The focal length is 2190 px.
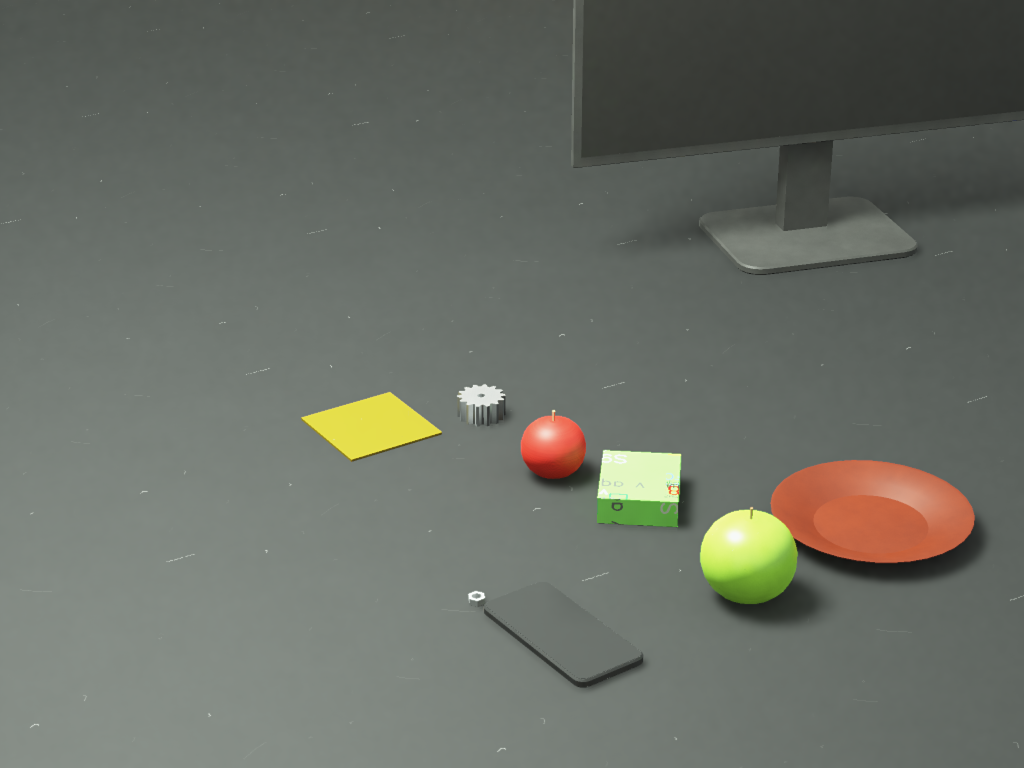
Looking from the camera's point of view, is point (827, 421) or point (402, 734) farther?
point (827, 421)

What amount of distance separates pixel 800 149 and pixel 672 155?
0.526 ft

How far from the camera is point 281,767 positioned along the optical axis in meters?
1.652

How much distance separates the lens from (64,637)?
1.808 m

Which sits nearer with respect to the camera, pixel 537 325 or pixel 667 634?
pixel 667 634

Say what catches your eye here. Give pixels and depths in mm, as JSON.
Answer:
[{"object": "monitor", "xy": [789, 100], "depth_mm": 2458}, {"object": "plate", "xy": [873, 511], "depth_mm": 1984}]

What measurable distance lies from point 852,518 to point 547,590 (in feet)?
1.001

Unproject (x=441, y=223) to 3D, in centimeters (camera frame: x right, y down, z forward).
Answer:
(-8.4, -19.0, 258.9)

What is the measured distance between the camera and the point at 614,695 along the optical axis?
68.33 inches

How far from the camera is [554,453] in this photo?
79.19 inches

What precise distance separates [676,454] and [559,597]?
243mm

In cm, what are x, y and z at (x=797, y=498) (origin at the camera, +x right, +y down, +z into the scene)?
(26.0, 10.4, 198.9)

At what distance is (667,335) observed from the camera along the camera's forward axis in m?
2.319

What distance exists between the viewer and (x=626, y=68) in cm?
238.4

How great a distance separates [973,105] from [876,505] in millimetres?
717

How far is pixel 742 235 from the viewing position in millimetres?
2532

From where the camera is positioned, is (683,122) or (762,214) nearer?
(683,122)

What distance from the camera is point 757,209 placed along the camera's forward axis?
260.2 cm
